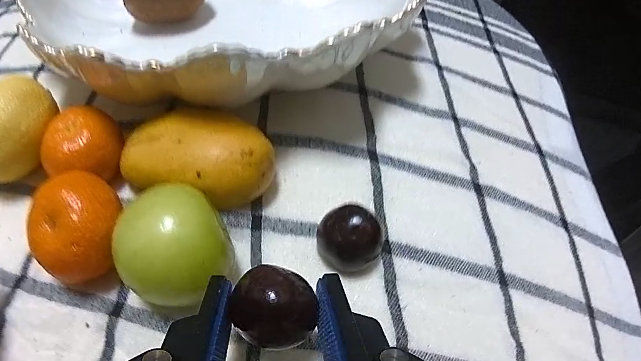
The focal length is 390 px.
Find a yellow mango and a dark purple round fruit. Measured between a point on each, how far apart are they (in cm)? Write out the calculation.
Yellow mango: pixel (210, 151), depth ≈ 16.4 cm
Dark purple round fruit: pixel (272, 306), depth ≈ 10.7 cm
Gap across the image ≈ 5.6 cm
Depth gap = 16.4 - 10.7 = 5.7 cm
Total distance = √(gap across the image² + depth gap²) = √(5.6² + 5.7²) = 8.0 cm
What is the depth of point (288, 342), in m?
0.111
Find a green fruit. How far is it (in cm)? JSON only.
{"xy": [171, 241], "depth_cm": 12.8}
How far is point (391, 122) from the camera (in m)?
0.220
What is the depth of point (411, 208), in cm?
18.5
